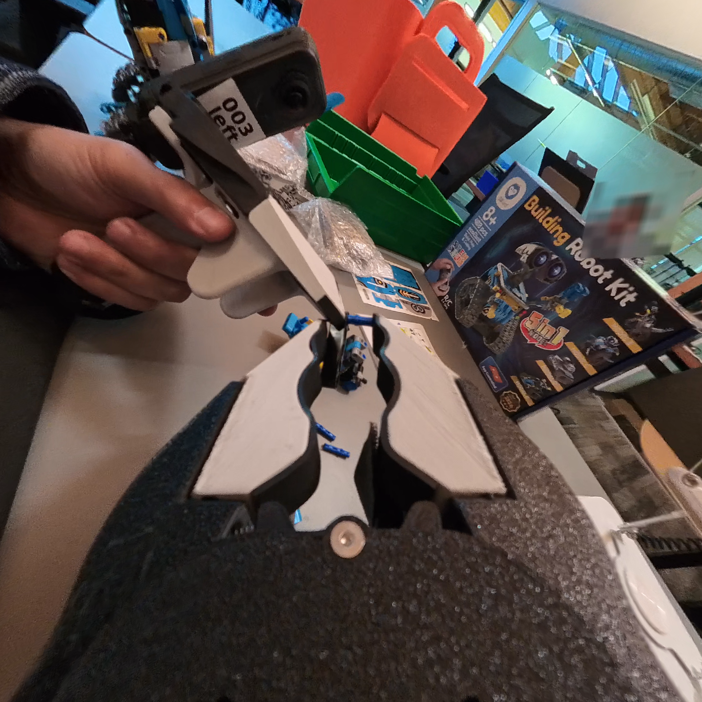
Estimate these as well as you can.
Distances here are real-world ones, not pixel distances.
[request] Measure the straight-line distance from point [387, 147] to point [464, 301].
[reply] About 14.5 in apart.
[request] How much distance separates the camera from point [356, 692]?
[reply] Roughly 1.4 in from the viewpoint.
[request] Is point [464, 301] nearer the camera than point [457, 415], or is it the reverse?
[reply] Point [457, 415].
[request] distance point [317, 303] and point [356, 692]
[reply] Around 4.8 in.
[request] Identify the one closer to the camera: point [576, 478] or point [387, 147].
[reply] That's point [576, 478].
